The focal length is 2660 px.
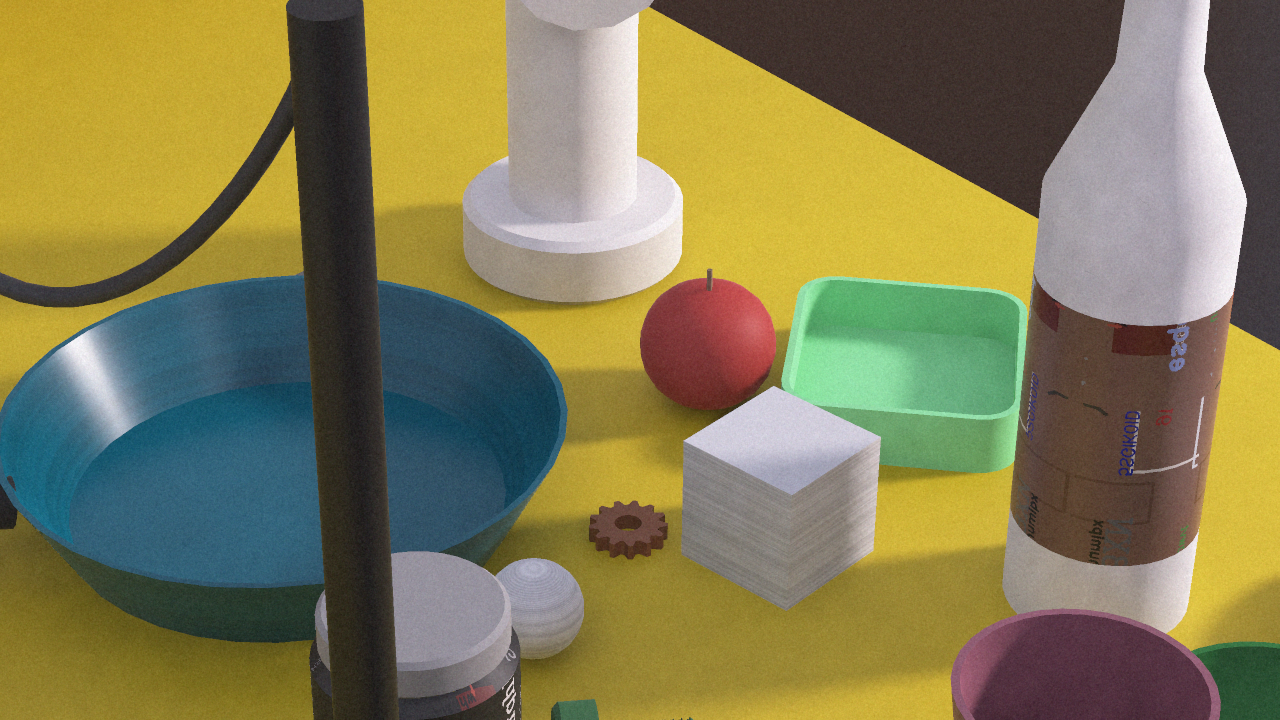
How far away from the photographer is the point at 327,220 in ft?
2.278

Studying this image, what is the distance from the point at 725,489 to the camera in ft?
3.540

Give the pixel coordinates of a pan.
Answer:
[230,451]

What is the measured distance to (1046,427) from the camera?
102.9cm

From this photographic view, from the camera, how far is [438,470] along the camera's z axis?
3.805 feet

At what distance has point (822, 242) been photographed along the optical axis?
1344mm

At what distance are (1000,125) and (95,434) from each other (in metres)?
2.270

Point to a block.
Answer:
(779, 496)

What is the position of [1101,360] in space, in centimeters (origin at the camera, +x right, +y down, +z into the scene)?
(17.3, 0.0, 99.7)

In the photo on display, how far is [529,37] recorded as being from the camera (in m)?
1.243

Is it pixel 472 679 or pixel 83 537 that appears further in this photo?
pixel 83 537

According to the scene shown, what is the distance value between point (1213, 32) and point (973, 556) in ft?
8.412

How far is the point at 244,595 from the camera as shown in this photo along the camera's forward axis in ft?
3.360

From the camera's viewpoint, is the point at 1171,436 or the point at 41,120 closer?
the point at 1171,436

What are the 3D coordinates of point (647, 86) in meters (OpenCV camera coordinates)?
(0.004, -0.154, 1.495)

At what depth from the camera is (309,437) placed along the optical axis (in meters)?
1.181

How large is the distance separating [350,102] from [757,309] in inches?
20.84

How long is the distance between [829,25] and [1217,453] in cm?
242.2

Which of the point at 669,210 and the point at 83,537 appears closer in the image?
the point at 83,537
